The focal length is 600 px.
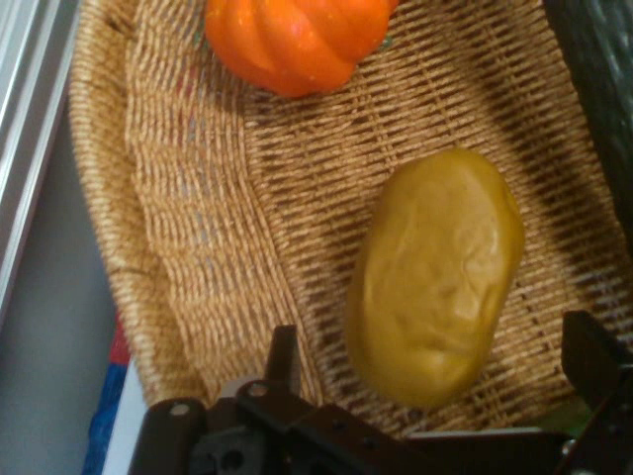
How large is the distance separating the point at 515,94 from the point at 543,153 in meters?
0.028

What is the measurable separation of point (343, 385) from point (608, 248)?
0.115m

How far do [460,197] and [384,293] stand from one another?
0.129 feet

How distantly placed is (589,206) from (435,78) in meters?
0.081

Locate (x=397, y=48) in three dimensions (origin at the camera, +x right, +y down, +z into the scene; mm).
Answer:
(35, -81, 260)

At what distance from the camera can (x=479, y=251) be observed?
0.188 metres

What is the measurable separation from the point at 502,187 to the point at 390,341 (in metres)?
0.063

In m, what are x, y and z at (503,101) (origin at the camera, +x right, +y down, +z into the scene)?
(0.077, -0.056, 0.249)

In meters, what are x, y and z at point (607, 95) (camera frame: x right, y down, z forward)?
(0.094, -0.046, 0.196)

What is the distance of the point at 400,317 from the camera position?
0.189 meters

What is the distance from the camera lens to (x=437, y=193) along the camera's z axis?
0.637ft

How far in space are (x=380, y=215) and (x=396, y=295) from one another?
0.029 m

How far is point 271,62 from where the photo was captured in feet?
0.747

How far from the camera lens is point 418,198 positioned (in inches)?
7.68

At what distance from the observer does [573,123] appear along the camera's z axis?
0.242 m

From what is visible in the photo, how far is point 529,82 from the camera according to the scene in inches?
9.74

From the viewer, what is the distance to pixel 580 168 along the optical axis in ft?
0.783

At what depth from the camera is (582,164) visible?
239 millimetres
